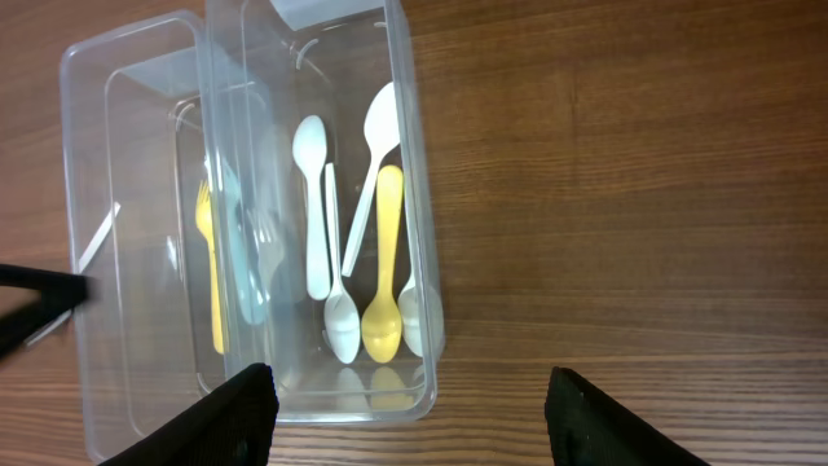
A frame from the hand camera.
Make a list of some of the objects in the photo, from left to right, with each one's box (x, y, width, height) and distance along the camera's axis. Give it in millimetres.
- clear plastic bin: [61, 0, 383, 462]; 408 mm
- yellow plastic fork: [195, 181, 30, 174]; 397 mm
- white plastic spoon: [292, 115, 39, 185]; 366 mm
- white plastic spoon: [323, 163, 38, 201]; 351 mm
- white plastic spoon: [343, 82, 57, 195]; 351 mm
- yellow plastic spoon: [361, 166, 43, 198]; 338 mm
- white plastic spoon: [397, 272, 26, 85]; 337 mm

